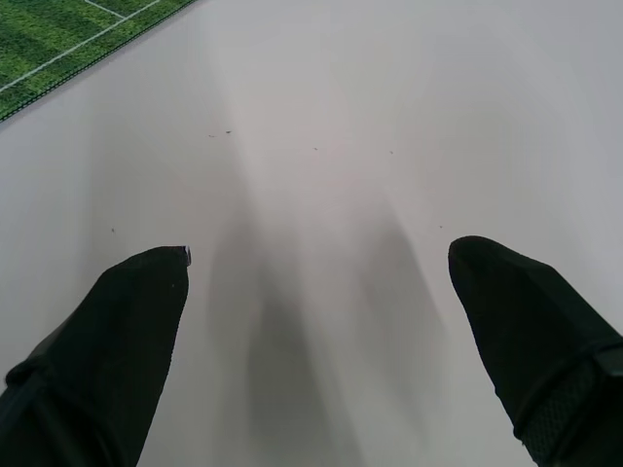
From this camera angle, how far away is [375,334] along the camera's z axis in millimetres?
111

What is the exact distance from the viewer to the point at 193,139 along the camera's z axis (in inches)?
5.85

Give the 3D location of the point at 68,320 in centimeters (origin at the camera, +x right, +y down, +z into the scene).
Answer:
(-4.0, 1.5, 6.3)

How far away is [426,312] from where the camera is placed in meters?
0.11

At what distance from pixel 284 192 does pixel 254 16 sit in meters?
0.12

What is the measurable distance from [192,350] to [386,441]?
0.183ft

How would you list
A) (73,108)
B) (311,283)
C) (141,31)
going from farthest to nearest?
(141,31)
(73,108)
(311,283)

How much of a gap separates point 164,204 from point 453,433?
110mm

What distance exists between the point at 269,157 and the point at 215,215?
32 mm

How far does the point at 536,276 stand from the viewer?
7.0 centimetres

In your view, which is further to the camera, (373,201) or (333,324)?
(373,201)

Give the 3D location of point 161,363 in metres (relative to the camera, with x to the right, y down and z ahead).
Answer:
(-0.030, 0.027, 0.079)

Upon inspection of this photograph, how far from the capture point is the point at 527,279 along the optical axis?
0.07 meters

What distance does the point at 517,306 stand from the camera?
0.07 metres

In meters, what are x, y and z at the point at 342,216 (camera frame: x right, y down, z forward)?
(0.012, -0.005, 0.133)

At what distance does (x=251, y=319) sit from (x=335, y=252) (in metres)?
0.03

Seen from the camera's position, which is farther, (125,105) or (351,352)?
(125,105)

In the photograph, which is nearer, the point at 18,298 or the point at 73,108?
the point at 18,298

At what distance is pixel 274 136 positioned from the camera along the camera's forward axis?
0.15 meters

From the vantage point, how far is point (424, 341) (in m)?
0.11

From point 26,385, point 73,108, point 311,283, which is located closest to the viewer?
point 26,385

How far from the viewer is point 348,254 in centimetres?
12.5

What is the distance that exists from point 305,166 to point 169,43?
10.0 centimetres
